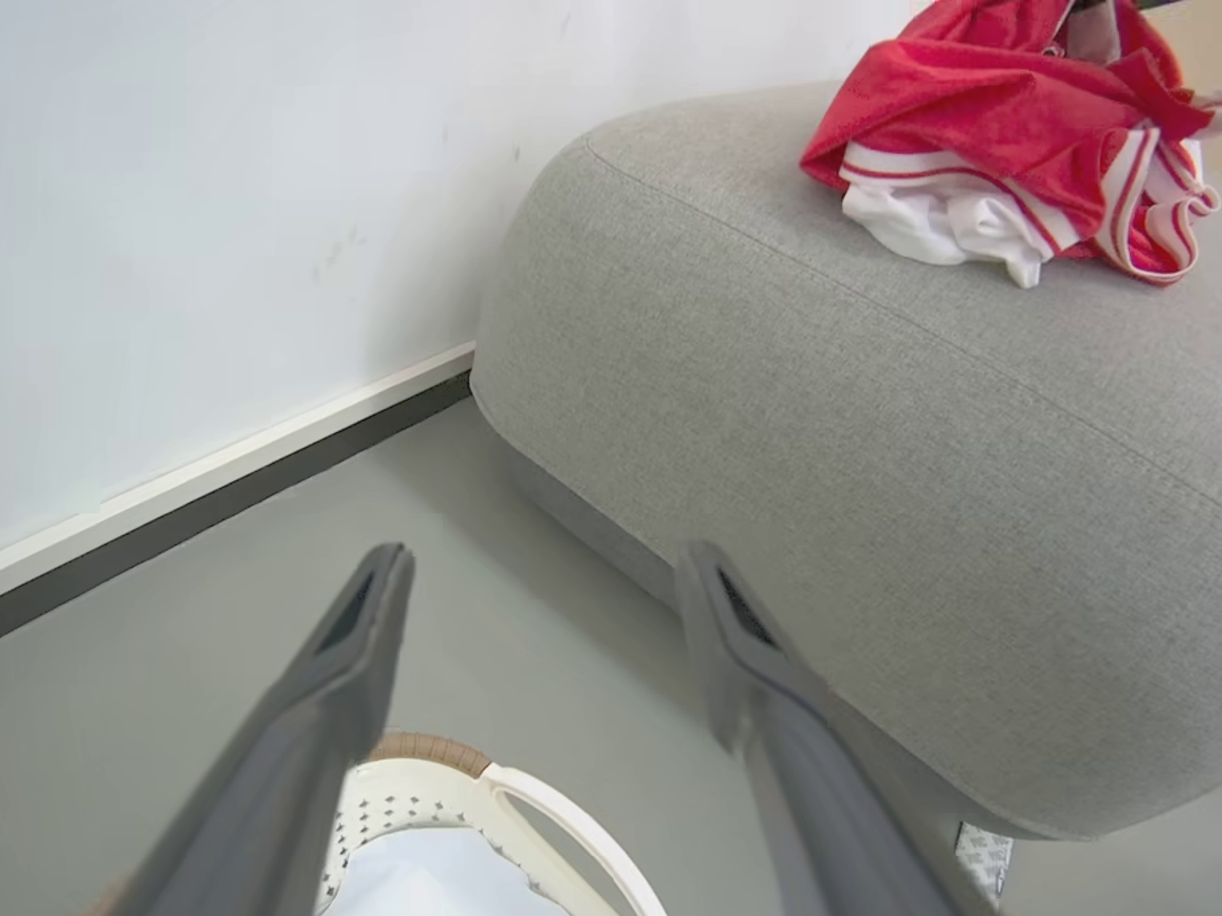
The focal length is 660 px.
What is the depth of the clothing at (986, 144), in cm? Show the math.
True size ~ 18.6 cm
Edges: (806, 144), (1201, 144)
Apparent size = 1201 - 806 = 395 px
Distance = focal length * true size / apparent size = 660 * 18.6 / 395 = 31.1 cm
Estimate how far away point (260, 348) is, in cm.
48.7
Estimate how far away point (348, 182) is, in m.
0.46
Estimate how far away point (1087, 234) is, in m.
0.31
